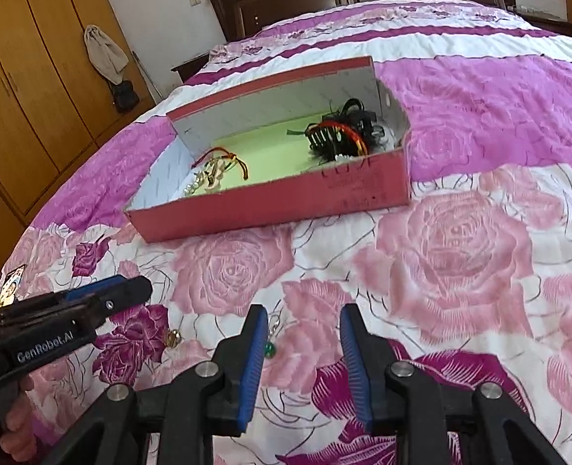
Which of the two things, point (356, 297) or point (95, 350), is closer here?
point (356, 297)

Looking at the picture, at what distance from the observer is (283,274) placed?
21.9 cm

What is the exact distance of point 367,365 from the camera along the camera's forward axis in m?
0.080

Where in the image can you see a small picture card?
(11, 289)

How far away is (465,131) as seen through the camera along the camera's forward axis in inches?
10.20

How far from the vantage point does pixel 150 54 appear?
78.98 inches

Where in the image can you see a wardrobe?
(6, 82)

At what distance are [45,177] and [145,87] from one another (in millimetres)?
1191

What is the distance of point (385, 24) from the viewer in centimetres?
86.3

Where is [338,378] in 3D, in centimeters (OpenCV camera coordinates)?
(2.7, 7.7, 14.6)

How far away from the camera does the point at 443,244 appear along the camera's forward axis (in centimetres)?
18.4

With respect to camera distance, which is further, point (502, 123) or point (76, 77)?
point (76, 77)

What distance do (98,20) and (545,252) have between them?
2.752 metres

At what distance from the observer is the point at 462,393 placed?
66 mm

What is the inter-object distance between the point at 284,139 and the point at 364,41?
1.963 ft

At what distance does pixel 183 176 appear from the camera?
39.0 cm

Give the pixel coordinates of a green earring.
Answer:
(270, 348)

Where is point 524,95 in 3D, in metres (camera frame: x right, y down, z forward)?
(0.321, -0.189, 0.283)

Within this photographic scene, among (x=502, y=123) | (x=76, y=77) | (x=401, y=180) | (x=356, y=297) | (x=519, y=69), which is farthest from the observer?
(x=76, y=77)

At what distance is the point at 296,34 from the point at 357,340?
58.29 inches
